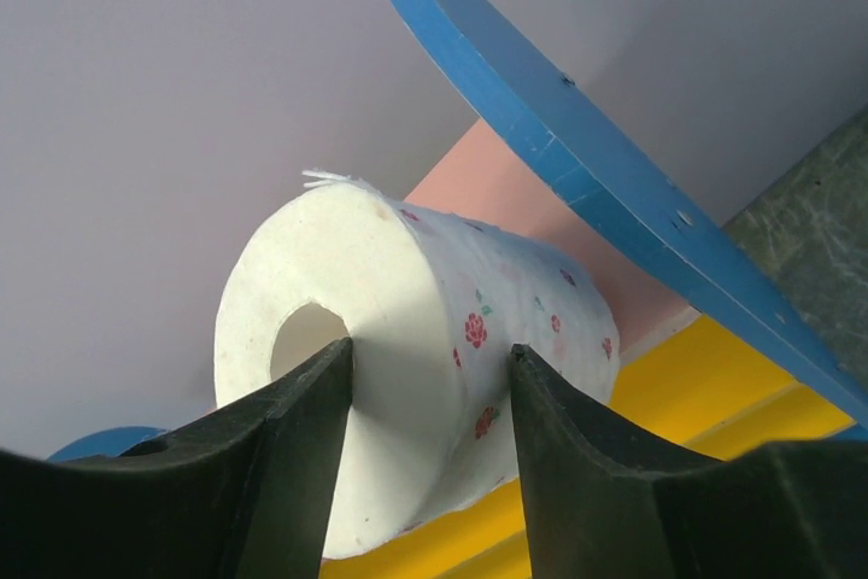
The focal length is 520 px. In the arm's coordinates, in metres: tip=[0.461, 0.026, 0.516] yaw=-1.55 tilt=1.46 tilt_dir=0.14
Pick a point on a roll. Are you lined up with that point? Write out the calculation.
Roll: pixel (385, 272)
Spot straight below the gripper: (429, 352)
Error right in the picture ≈ 0.008 m, ignoring height (the point only appears left of the landing spot because of the viewpoint)
Error up in the picture ≈ 0.014 m
Picture right, in the arm's axes = (cos(yaw), sin(yaw)) = (cos(-1.55), sin(-1.55)) = (0.021, -1.000)
Picture up, in the arm's axes = (-sin(yaw), cos(yaw)) = (1.000, 0.021)
Move = error right * picture right + error up * picture up = 0.008 * (0.021, -1.000) + 0.014 * (1.000, 0.021) = (0.014, -0.008) m
Goal = tip + move = (0.461, 0.026) + (0.014, -0.008) = (0.475, 0.018) m
Length of the move = sqrt(0.014^2 + (-0.008)^2) = 0.016 m
Lined up (within 0.02 m)? 0.016 < 0.02, so yes
